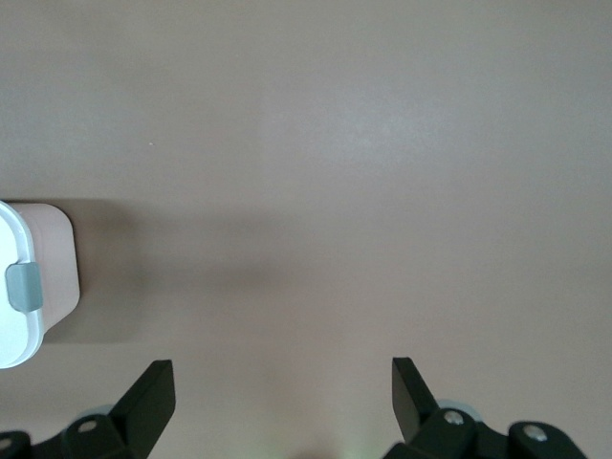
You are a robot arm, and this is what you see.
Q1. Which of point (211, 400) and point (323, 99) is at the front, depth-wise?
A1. point (323, 99)

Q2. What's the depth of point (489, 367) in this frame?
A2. 658 mm

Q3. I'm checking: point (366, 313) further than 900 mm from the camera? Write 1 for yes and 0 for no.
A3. 0

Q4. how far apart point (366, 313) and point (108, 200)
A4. 477 mm

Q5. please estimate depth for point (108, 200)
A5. 614 mm

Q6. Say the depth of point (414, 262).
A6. 626 mm

